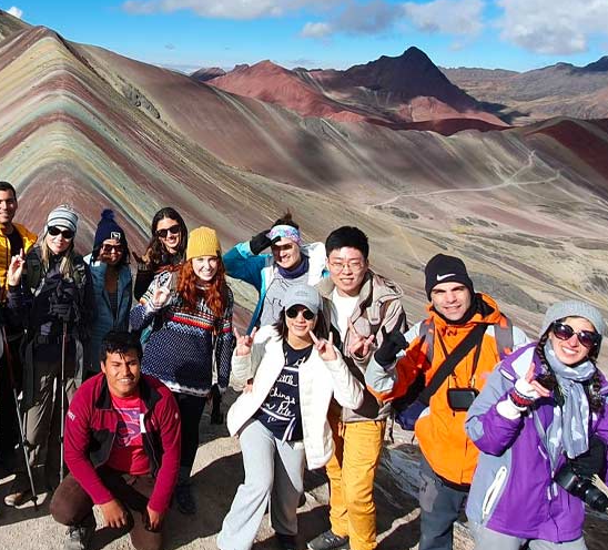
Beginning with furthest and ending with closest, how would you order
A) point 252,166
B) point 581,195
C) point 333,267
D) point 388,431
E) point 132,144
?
point 581,195
point 252,166
point 132,144
point 388,431
point 333,267

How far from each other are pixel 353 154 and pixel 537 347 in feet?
127

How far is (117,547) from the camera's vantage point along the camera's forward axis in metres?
3.70

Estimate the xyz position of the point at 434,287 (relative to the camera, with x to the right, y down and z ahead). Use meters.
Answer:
(0.64, 0.07, 3.47)

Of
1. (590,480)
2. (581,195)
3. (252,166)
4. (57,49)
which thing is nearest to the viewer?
(590,480)

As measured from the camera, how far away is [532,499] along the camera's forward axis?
310 cm

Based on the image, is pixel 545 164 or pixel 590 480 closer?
pixel 590 480

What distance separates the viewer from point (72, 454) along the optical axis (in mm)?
3437

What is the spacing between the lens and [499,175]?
149ft

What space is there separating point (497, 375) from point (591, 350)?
0.38 m

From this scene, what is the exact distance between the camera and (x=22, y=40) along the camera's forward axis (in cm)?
2407

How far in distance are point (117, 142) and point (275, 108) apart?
27552mm

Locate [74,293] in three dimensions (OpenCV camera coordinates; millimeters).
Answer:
(-1439, 113, 4032)

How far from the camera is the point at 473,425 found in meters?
3.09

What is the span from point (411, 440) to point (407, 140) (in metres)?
39.9

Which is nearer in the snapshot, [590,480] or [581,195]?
[590,480]

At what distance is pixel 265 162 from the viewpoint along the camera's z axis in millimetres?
34814

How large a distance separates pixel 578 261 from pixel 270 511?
26.0m

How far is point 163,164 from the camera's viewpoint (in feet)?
53.0

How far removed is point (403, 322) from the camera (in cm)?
377

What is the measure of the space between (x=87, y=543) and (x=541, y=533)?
235 cm

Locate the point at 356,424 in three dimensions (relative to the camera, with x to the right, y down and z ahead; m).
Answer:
(0.27, 0.81, 3.65)

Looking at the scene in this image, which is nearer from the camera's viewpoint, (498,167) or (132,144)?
(132,144)
